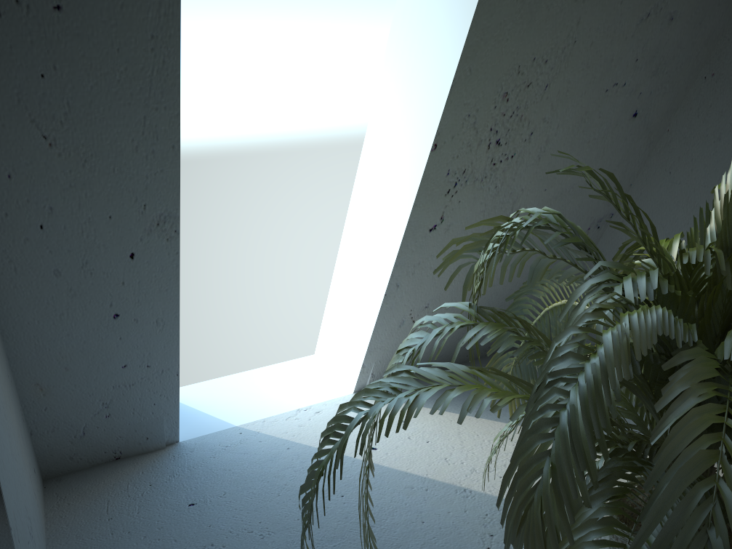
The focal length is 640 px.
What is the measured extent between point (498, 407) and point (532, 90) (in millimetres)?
1098

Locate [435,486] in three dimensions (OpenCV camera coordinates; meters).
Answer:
(0.19, 0.58, 1.76)

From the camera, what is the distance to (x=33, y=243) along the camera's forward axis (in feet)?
4.58

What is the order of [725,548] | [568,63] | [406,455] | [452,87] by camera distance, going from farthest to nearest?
1. [406,455]
2. [568,63]
3. [452,87]
4. [725,548]

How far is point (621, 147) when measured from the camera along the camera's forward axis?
6.89 feet

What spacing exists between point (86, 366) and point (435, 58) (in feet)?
4.03

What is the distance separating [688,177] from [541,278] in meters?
1.16

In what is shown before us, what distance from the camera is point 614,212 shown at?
93.7 inches

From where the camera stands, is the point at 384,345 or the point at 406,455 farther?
the point at 384,345

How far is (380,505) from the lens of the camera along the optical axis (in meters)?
1.70

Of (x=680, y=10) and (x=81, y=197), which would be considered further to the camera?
(x=680, y=10)

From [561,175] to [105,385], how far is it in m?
1.52

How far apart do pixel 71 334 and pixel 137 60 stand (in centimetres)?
76

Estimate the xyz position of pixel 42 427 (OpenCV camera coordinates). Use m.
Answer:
(-0.92, 0.43, 1.84)

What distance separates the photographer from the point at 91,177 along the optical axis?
1345 millimetres

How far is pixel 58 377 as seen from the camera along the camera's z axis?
1.72 meters

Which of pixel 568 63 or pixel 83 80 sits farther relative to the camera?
pixel 568 63

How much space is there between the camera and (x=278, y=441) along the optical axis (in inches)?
84.0

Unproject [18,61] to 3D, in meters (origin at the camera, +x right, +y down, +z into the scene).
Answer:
(-0.60, -0.37, 1.12)

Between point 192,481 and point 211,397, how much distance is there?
1.88 feet

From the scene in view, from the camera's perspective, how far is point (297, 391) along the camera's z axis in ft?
8.22

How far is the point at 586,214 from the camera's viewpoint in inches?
90.6

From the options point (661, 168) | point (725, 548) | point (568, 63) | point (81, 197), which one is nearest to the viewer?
point (725, 548)
